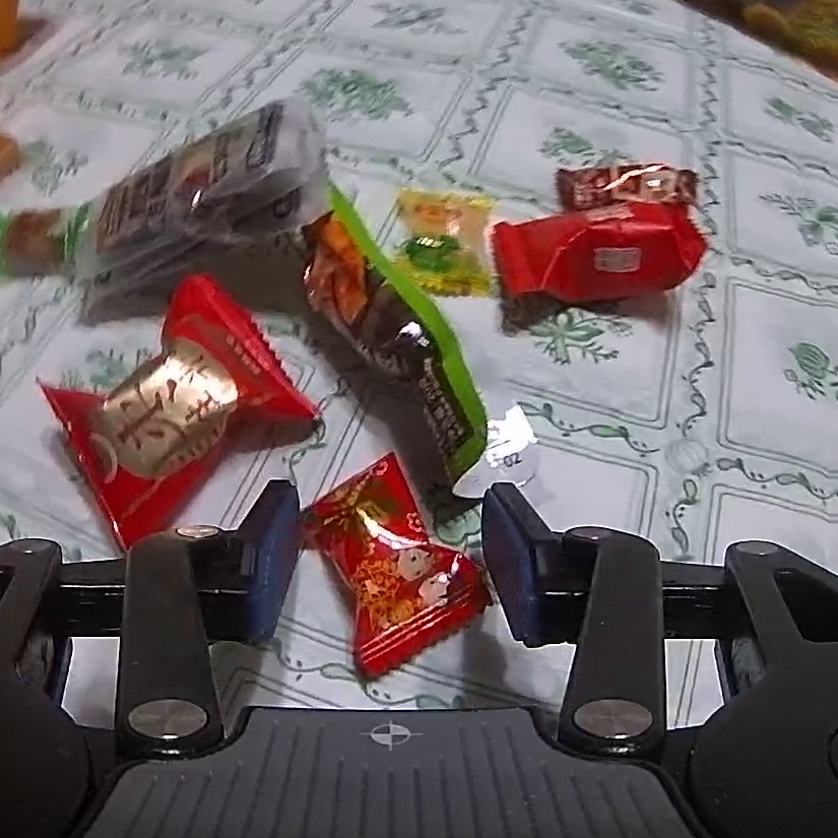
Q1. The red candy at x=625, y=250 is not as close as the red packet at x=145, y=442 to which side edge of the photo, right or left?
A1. left

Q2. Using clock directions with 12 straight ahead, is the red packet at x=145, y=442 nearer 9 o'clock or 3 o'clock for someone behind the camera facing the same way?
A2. 9 o'clock

